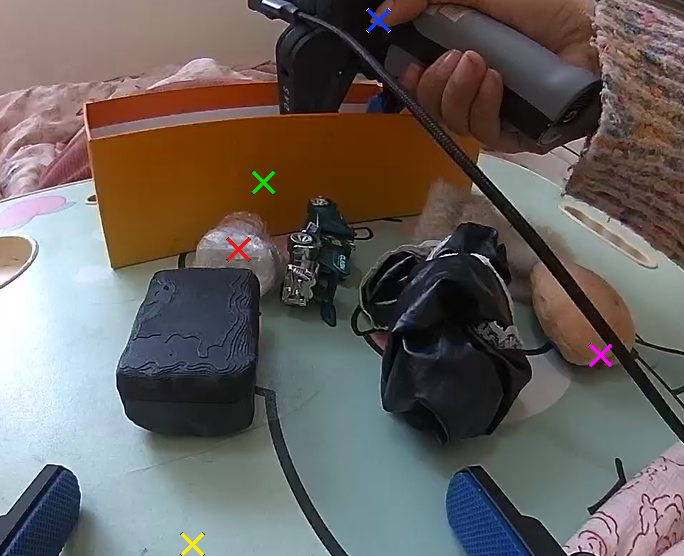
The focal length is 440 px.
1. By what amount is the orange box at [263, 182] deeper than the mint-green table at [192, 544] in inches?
4.8 inches
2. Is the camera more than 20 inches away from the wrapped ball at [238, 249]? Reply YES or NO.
NO
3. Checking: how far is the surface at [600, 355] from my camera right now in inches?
7.0 inches
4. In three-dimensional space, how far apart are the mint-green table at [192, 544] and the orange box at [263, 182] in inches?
6.8 inches
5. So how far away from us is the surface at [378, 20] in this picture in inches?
6.5 inches
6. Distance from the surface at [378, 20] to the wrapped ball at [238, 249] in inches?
4.7 inches
